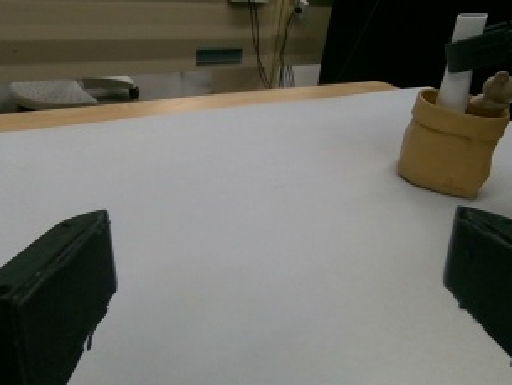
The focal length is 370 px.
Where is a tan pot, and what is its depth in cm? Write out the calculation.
Position in the image: (450, 138)
Edges: (436, 191), (460, 114)
Span in pixels = √((460 - 436)² + (191 - 114)²) = 81 px
Physical span ≈ 7.2 cm
Depth = focal length · physical span / span in pixels = 370 · 7.2 / 81 = 32.9 cm
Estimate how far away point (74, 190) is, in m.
0.29
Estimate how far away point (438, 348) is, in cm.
20.2
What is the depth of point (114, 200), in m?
0.28
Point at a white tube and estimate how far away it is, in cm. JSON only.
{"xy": [454, 93], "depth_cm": 31.3}
